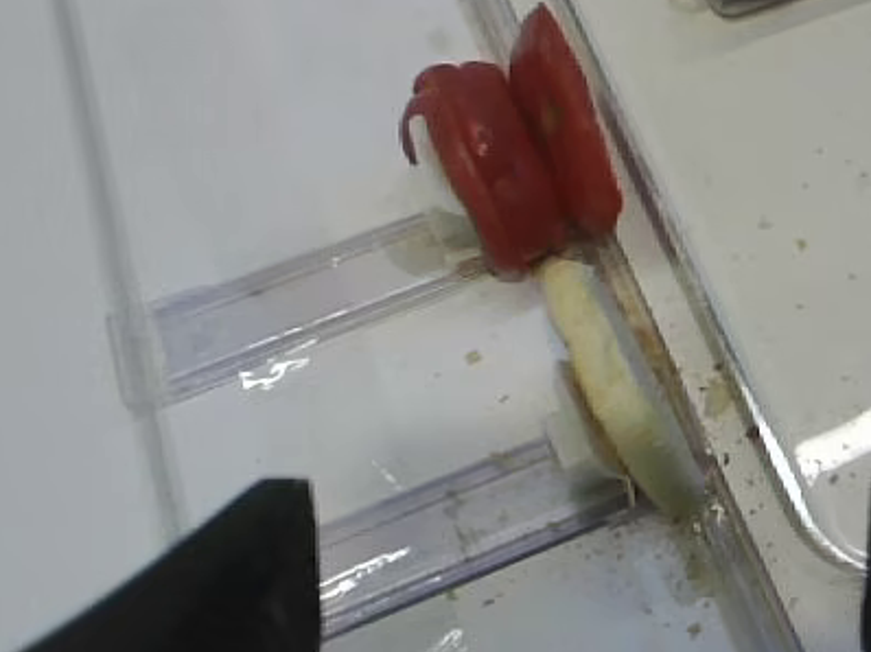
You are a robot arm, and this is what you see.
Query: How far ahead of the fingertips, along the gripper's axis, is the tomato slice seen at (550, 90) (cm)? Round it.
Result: I'd say 26 centimeters.
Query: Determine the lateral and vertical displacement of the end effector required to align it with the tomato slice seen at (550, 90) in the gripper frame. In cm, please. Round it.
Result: 1 centimeter to the left and 0 centimeters up in the gripper's frame.
